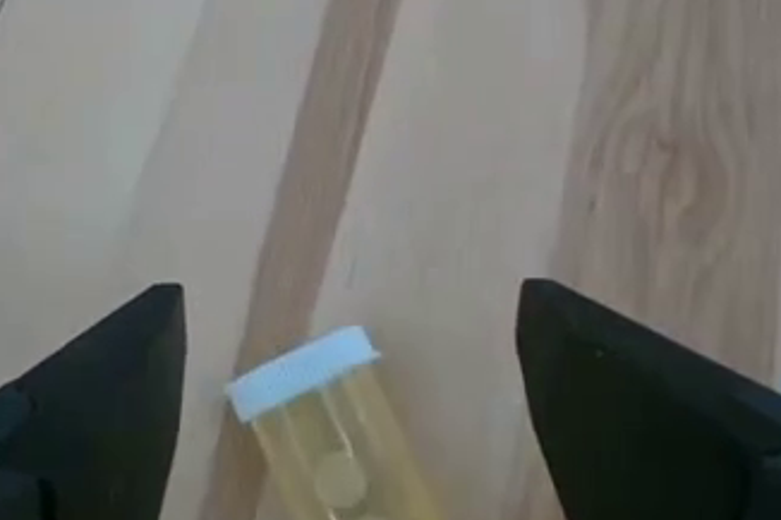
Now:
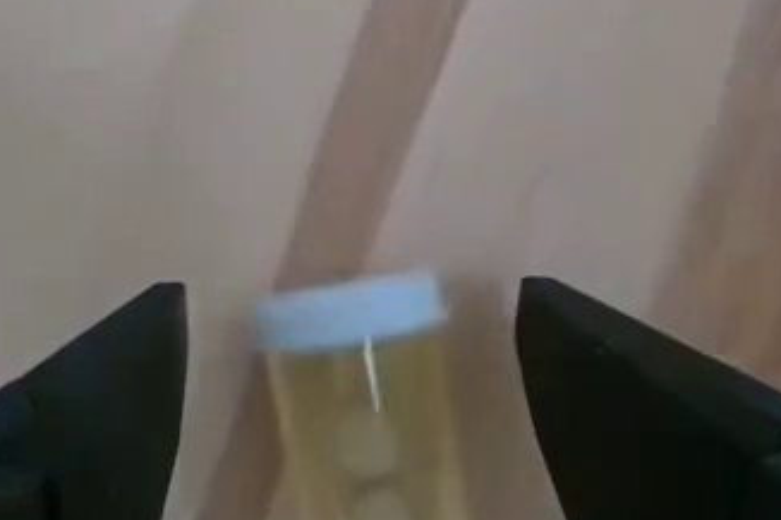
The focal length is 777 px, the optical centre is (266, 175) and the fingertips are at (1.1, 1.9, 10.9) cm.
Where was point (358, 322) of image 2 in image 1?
[313, 378]
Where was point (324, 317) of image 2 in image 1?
[284, 379]
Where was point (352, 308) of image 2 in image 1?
[306, 367]
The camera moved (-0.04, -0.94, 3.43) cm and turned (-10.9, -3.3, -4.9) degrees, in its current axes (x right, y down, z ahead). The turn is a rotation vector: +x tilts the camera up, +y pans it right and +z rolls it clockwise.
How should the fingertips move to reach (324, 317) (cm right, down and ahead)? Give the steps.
Same point in image 1: (284, 379)
Lens distortion: small
With the camera's turn undone = (284, 379) rotated by (10.9, 3.3, 4.9) degrees = (317, 230)
Parallax in y = 230 - 317 = -87 px
Pixels from centre = 230 - 175 = 55 px
Depth = (focal length * move down - pixels from centre * move ahead) / parallax = (777 * (-0.94) - 55 * 3.43) / (-87) = (-730.38 - 188.65) / (-87) = -919.03 / (-87) = 10.6 cm
Right of the camera = (x - centre x) * depth / focal length = (324 - 266) * 10.6 / 777 = 0.8 cm
Down from the camera = (y - centre y) * depth / focal length = (317 - 175) * 10.6 / 777 = 1.9 cm
From the fingertips = (right, down, depth) - fingertips = (0.8, 1.9, 10.6) - (1.1, 1.9, 10.9) = (-0.3, 0.0, -0.3) cm
Between the fingers? yes
